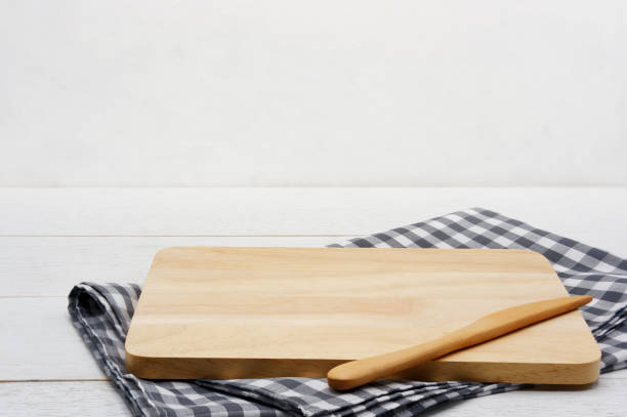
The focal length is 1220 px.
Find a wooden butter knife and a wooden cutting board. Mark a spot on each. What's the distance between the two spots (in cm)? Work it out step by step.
Wooden butter knife: pixel (452, 340), depth ~ 77.0 cm
Wooden cutting board: pixel (347, 313), depth ~ 83.0 cm
Difference across the image ~ 6.6 cm
Depth difference = 83.0 - 77.0 = 6.0 cm
Straight-line distance = sqrt(difference across the image**2 + depth difference**2) = sqrt(6.6**2 + 6.0**2) = 8.9 cm
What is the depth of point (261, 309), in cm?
83.6
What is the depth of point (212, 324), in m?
0.811
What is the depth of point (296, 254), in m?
0.934
